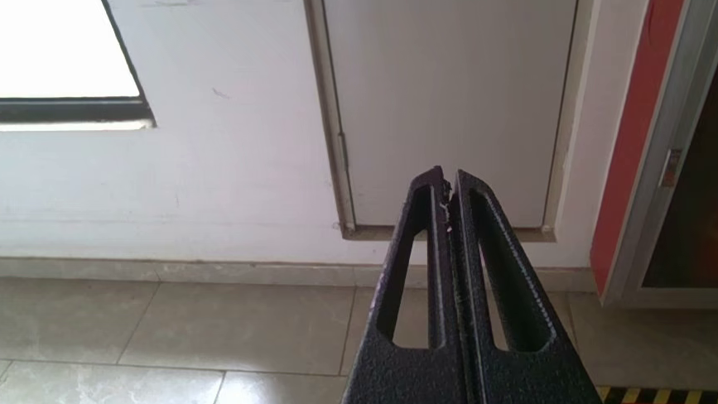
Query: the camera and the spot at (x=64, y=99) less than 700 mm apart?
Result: No
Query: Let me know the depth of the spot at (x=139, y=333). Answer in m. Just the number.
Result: 1.546
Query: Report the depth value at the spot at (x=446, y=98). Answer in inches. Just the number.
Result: 47.3
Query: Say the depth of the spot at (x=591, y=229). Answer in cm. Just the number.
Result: 134.4
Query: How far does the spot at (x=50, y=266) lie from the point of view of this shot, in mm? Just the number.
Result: 1721
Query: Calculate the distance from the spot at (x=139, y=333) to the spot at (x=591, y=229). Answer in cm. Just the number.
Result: 125.8
